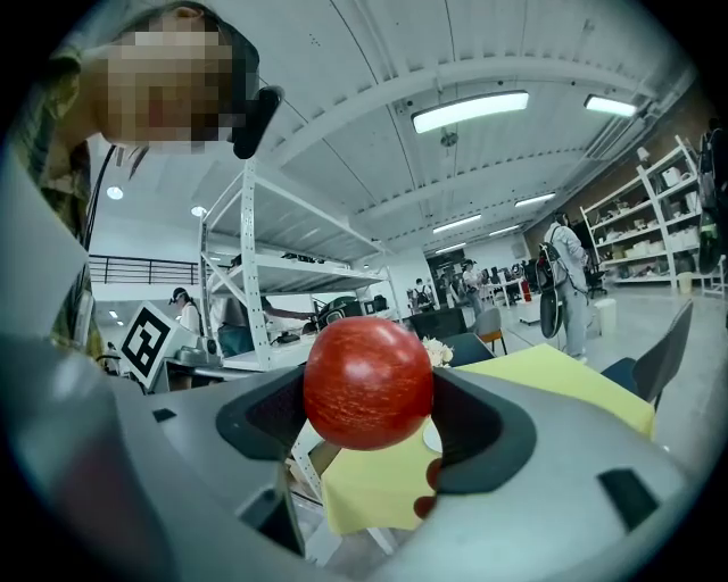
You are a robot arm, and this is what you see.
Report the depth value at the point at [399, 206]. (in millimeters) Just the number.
3053
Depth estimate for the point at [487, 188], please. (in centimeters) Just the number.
297.6
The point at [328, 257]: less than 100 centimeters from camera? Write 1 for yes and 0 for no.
0
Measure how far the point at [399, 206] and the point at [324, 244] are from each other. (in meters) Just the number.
2.007
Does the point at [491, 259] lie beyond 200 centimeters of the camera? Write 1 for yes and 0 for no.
1
